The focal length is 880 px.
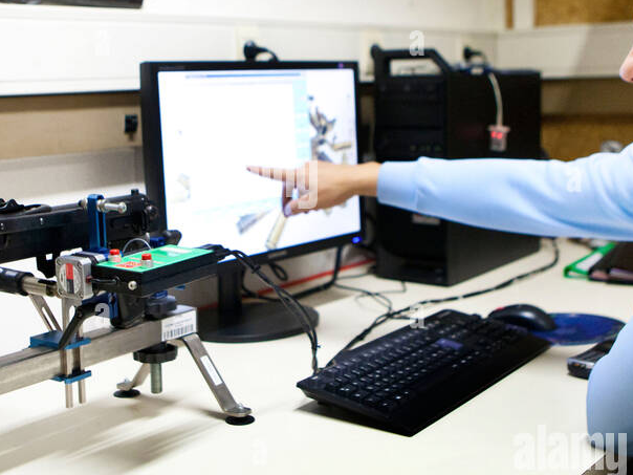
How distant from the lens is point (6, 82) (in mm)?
1257

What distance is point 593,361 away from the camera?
1319 mm

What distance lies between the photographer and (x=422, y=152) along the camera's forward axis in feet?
5.86

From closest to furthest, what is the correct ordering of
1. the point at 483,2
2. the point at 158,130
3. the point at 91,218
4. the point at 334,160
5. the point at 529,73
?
the point at 91,218
the point at 158,130
the point at 334,160
the point at 529,73
the point at 483,2

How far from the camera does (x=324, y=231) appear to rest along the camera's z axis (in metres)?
1.64

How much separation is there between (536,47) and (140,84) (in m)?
1.62

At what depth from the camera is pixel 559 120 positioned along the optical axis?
8.62 feet

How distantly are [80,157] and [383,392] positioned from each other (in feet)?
2.13

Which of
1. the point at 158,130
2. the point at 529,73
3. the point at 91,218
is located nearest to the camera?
the point at 91,218

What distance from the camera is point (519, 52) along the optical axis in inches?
104

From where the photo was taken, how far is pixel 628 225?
4.90 feet

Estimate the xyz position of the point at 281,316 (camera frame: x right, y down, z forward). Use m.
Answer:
(-0.06, 0.14, 1.52)

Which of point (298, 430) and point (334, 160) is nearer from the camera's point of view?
point (298, 430)

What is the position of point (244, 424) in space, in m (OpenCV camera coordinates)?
(-0.09, 0.23, 1.09)

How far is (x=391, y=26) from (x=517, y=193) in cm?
74

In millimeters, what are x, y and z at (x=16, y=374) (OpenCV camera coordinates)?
(-325, 149, 933)

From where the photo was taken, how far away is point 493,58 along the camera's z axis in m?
2.64

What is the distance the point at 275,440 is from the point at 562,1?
1.97m

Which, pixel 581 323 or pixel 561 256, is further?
pixel 561 256

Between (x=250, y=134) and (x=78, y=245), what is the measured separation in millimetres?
533

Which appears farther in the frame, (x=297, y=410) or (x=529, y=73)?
(x=529, y=73)

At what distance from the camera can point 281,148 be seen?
5.02 feet

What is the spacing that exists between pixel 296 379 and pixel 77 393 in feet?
1.03
